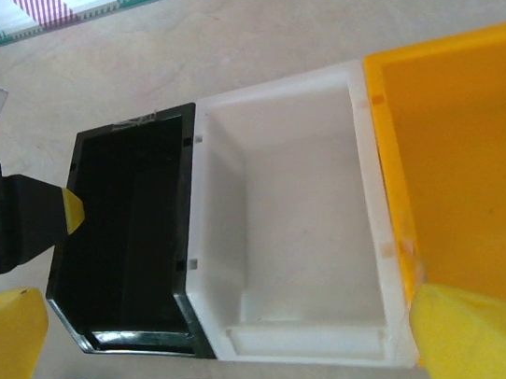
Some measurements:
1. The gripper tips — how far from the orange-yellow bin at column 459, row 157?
Distance is 23.9 cm.
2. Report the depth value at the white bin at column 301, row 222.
It's about 29.1 cm away.
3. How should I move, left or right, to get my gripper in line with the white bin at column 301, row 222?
Right, judging by the image.
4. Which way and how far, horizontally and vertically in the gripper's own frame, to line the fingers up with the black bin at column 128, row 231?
It's 8.8 cm left and 12.9 cm down.
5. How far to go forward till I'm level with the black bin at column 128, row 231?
Still 20.8 cm.
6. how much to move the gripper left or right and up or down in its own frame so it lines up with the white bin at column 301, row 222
Move 6.1 cm right and 9.5 cm down.
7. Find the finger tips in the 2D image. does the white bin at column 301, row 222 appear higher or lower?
In the 2D image, the white bin at column 301, row 222 appears higher than the finger tips.
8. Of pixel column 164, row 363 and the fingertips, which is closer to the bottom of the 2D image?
Pixel column 164, row 363 is nearer the bottom of the 2D image than the fingertips.
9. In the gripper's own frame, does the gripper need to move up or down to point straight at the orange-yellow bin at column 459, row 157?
Go down.
